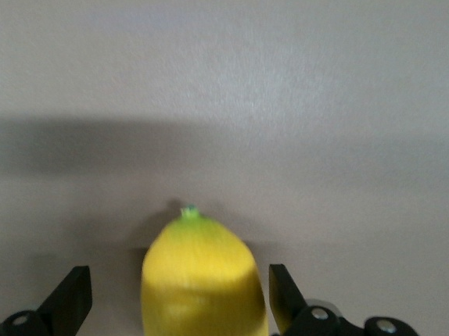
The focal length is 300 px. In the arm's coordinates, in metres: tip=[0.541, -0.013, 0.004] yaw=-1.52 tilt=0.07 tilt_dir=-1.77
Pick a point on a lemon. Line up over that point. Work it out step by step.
Lemon: pixel (202, 284)
Going straight down, the gripper lands at: (180, 269)
Gap right in the image: about 0.009 m
Gap up in the image: about 0.015 m (measured parallel to the ground, though from here the point appears below the landing spot)
Image right, in the arm's axes = (cos(yaw), sin(yaw)) = (cos(-1.52), sin(-1.52)) = (0.051, -0.999)
Image up, in the arm's axes = (-sin(yaw), cos(yaw)) = (0.999, 0.051)
Move = gap right * image right + gap up * image up = 0.009 * (0.051, -0.999) + 0.015 * (0.999, 0.051) = (0.015, -0.008) m
Goal = tip + move = (0.541, -0.013) + (0.015, -0.008) = (0.556, -0.021) m
Length of the move = sqrt(0.015^2 + (-0.008)^2) = 0.017 m
Lined up before moving (within 0.02 m)? 0.017 < 0.02, so yes
